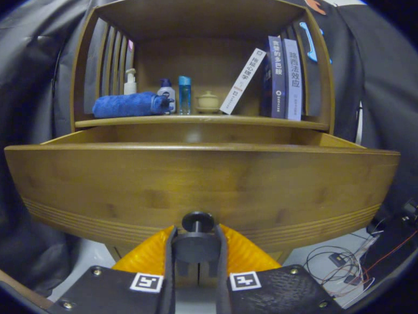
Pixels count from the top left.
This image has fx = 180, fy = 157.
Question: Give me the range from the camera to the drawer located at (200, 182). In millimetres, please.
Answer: 140 millimetres

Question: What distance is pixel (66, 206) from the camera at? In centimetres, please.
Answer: 14.4 centimetres

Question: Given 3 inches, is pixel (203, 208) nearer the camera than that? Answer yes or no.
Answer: no

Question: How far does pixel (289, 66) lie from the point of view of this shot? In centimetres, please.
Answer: 35.3 centimetres

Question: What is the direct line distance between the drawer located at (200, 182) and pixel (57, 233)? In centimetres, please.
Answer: 89.8 centimetres

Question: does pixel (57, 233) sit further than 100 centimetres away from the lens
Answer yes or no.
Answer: no

